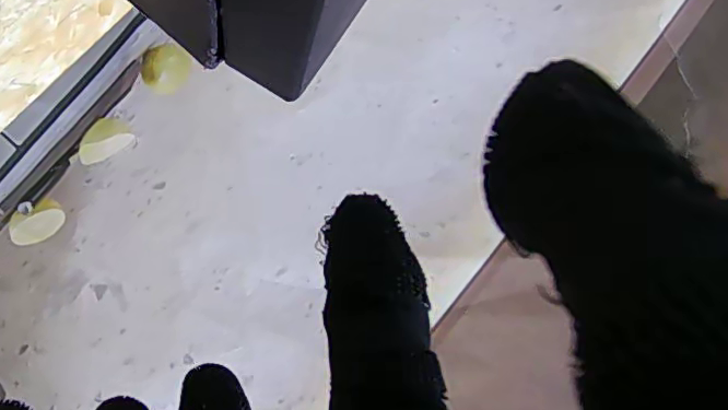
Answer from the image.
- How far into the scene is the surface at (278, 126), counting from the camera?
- 0.447 m.
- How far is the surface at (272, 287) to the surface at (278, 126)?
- 0.122 m.
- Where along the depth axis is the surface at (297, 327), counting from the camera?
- 0.406 m.
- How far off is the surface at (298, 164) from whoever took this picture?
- 0.439 m.
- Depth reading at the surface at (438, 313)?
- 0.411 m.
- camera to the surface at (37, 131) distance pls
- 0.423 m.
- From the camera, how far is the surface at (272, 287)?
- 0.412 m.
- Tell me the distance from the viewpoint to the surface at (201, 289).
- 0.410 m.
